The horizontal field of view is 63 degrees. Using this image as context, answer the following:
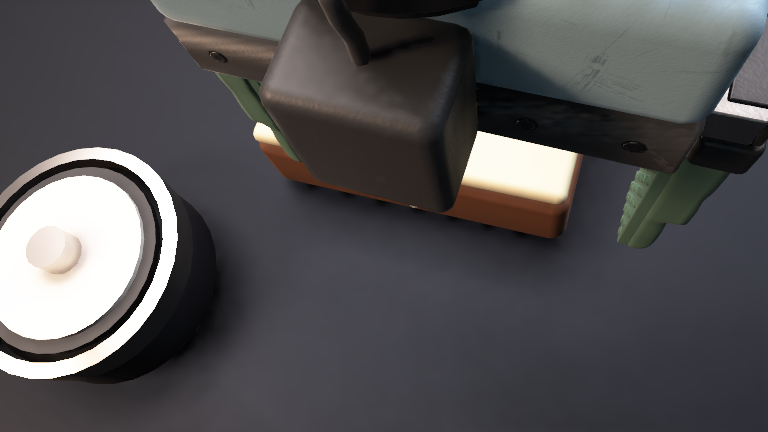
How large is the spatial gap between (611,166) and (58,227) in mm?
314

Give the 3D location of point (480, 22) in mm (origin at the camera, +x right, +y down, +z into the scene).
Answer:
(15, -30, 99)

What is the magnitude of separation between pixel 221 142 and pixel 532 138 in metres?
0.332

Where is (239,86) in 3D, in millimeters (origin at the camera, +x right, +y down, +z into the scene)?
(-43, -39, 188)

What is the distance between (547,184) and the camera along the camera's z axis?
0.308m

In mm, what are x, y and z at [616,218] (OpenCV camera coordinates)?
(131, 1, 356)

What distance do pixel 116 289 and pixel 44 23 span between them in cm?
28.6

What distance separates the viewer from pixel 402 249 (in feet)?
1.232

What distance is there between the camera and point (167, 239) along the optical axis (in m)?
0.346

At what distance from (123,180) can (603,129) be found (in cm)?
31.5

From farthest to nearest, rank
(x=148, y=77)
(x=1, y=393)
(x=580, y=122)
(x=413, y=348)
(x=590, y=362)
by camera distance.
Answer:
(x=148, y=77) → (x=1, y=393) → (x=413, y=348) → (x=590, y=362) → (x=580, y=122)

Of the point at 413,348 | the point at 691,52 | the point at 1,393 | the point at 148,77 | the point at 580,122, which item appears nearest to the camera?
the point at 691,52

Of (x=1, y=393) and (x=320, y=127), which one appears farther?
(x=1, y=393)

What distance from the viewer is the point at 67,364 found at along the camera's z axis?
1.086 ft

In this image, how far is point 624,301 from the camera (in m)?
0.339

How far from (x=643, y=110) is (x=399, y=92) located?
4.2cm

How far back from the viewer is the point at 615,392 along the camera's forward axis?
32.4cm

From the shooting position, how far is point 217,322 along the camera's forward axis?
0.383 m

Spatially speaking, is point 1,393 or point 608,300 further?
point 1,393

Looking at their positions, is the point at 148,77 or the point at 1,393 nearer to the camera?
the point at 1,393

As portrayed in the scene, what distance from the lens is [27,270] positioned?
354 millimetres

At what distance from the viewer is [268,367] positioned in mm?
366

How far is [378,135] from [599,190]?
0.293m
